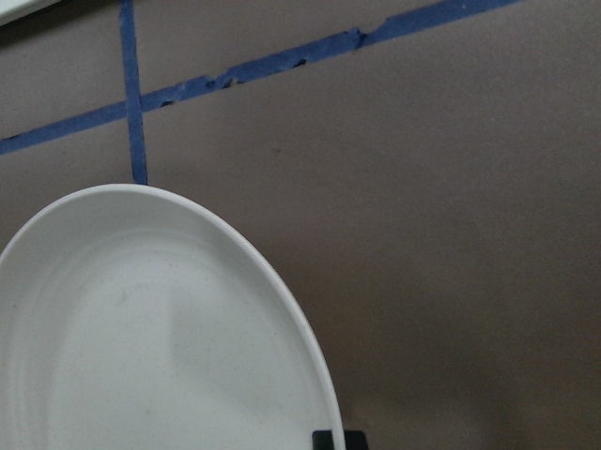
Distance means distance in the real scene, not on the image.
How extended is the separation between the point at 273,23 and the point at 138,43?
8.0 cm

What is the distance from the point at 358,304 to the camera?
18.5cm

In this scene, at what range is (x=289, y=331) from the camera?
6.96 inches

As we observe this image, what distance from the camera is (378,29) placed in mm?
187

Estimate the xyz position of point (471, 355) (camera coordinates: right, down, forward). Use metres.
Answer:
(0.066, 0.051, 0.169)

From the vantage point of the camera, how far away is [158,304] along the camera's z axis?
0.670ft

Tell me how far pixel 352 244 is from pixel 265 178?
0.052m

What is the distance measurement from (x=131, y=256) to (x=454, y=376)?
0.152 m

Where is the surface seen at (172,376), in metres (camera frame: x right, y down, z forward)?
(-0.060, 0.072, 0.203)

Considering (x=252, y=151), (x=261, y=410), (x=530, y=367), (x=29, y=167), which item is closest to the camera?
(x=530, y=367)

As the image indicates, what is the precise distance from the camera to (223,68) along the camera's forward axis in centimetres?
21.3

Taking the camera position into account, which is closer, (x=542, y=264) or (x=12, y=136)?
(x=542, y=264)

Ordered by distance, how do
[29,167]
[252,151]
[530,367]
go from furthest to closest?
[29,167]
[252,151]
[530,367]

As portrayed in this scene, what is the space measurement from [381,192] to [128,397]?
0.513 feet

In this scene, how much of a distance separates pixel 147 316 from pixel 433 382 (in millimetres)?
132

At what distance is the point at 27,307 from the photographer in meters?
0.220

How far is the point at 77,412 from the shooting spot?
22.3 centimetres

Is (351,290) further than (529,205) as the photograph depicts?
Yes

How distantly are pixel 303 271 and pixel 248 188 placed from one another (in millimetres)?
48

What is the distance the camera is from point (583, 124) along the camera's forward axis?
159 mm

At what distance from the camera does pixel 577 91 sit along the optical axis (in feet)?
0.525

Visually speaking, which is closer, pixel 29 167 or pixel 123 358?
pixel 123 358

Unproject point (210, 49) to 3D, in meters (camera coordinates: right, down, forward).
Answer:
(-0.045, -0.087, 0.217)
